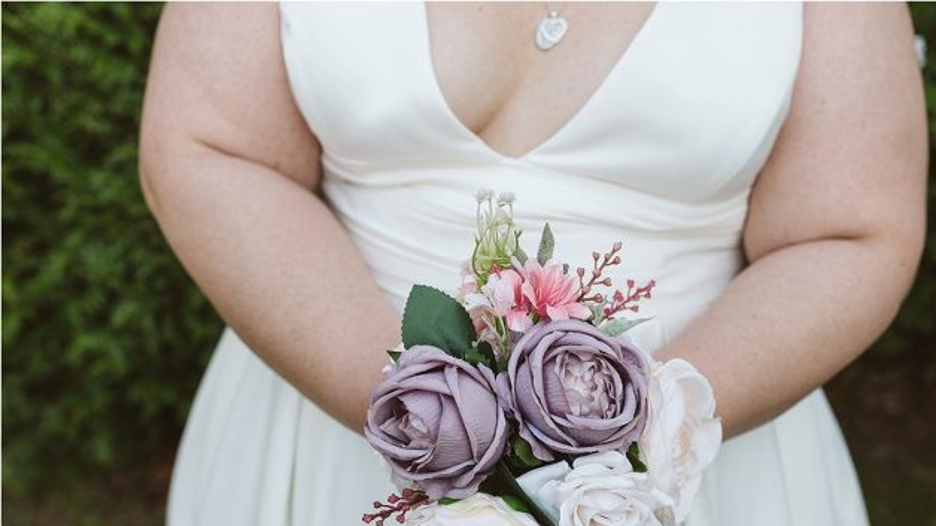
the mauve rose @ (x=437, y=422) est. width: 3.7 in.
the dark green leaves @ (x=437, y=322) → the white rose @ (x=678, y=434) length: 6.8 in.
width of the dark green leaves @ (x=437, y=322) in scene: 1.6 in.
